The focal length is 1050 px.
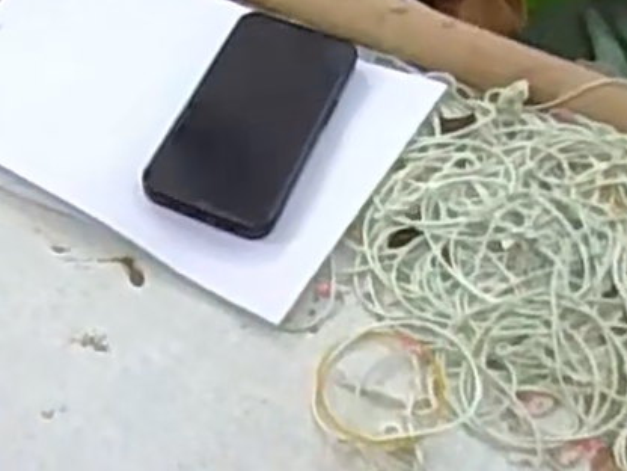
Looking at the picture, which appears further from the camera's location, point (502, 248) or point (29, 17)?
point (29, 17)

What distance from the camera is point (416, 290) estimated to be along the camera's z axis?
528mm

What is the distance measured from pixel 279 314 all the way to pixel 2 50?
0.830 feet

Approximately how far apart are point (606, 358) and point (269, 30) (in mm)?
265

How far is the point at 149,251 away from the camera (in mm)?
542

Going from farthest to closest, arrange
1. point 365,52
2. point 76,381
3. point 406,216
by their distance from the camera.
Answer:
point 365,52 → point 406,216 → point 76,381

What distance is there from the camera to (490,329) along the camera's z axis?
509 mm

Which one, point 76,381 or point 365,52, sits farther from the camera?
point 365,52

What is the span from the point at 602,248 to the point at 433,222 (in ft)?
0.260

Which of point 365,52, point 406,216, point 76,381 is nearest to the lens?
point 76,381

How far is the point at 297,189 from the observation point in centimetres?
55.3

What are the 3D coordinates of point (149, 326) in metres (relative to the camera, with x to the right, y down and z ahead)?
(-0.080, 0.045, 0.515)

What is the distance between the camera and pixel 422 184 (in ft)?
1.826

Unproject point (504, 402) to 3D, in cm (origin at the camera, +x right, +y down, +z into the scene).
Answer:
(8.4, 7.4, 49.8)

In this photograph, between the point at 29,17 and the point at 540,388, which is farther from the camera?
the point at 29,17

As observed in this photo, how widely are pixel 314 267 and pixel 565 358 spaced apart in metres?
0.123

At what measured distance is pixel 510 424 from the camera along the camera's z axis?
0.494 metres

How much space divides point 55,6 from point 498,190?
0.968ft

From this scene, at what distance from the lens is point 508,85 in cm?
59.8

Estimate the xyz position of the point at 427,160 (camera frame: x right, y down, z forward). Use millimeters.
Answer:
(60, -40, 568)

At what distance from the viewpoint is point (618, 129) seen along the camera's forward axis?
58.1 cm

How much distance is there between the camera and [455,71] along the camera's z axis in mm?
617

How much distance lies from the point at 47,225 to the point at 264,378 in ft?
0.474
